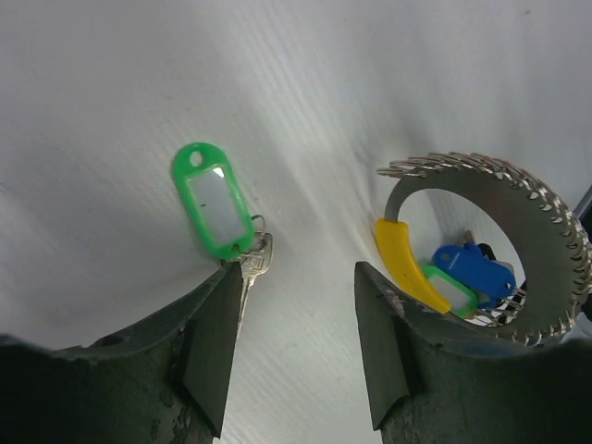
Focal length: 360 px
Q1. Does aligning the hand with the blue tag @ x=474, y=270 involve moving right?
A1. Yes

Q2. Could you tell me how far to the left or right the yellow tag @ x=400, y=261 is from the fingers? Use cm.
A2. 5.7 cm right

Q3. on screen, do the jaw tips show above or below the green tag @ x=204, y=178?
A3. Below

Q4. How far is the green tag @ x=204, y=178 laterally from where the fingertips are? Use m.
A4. 0.035 m left

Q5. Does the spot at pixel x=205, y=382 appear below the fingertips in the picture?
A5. Yes

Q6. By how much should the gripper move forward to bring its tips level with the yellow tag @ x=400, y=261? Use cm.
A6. About 2.9 cm

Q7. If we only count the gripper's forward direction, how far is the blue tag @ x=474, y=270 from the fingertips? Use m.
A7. About 0.038 m

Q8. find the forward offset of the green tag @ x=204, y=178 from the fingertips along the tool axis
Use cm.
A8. About 2.3 cm

